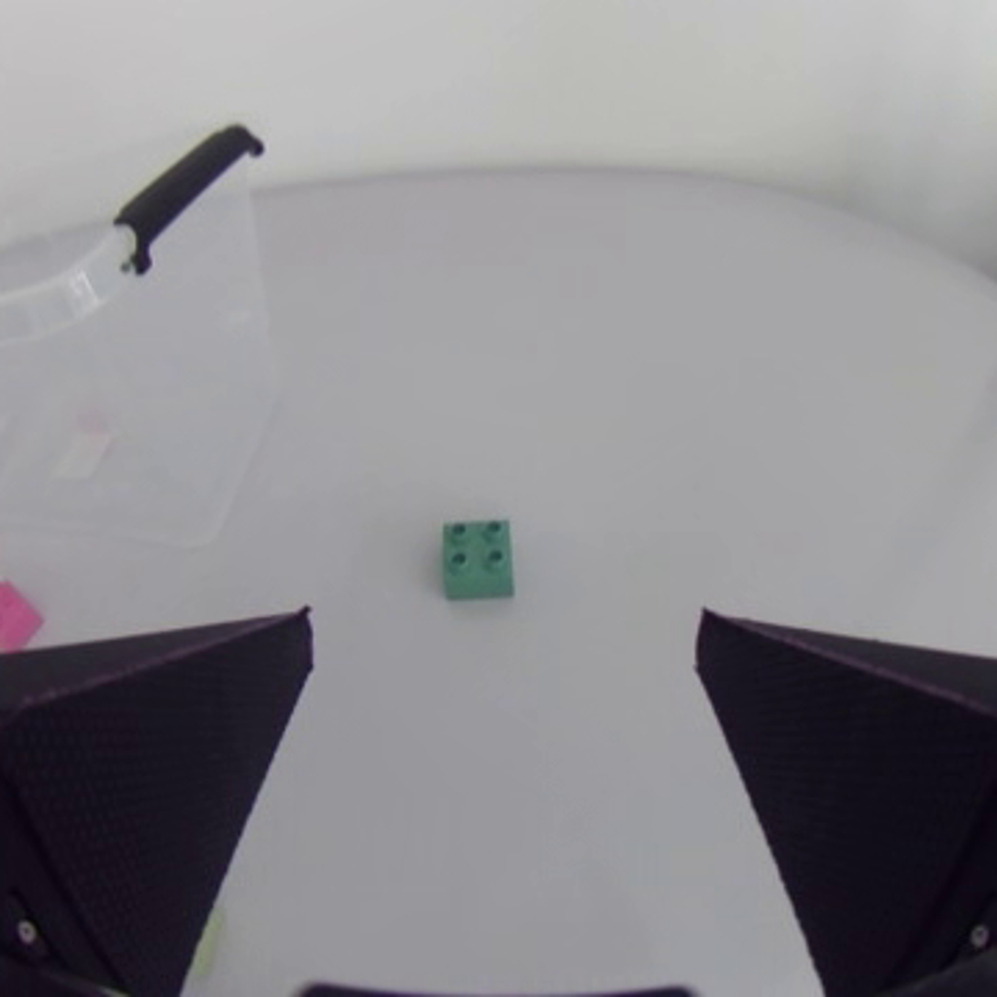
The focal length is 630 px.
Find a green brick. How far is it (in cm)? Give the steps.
Location: (477, 541)
Endpoints: (474, 520), (478, 595)
Size in pixels = sqrt((478 - 474)**2 + (595 - 520)**2) = 75 px
True size ~ 3.5 cm
Distance from the camera = focal length * true size / size in pixels = 630 * 3.5 / 75 = 29.4 cm
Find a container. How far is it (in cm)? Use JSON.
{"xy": [134, 350], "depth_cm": 22.4}
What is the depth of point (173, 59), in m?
0.514
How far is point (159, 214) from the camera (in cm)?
19.9
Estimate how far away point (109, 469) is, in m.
0.353
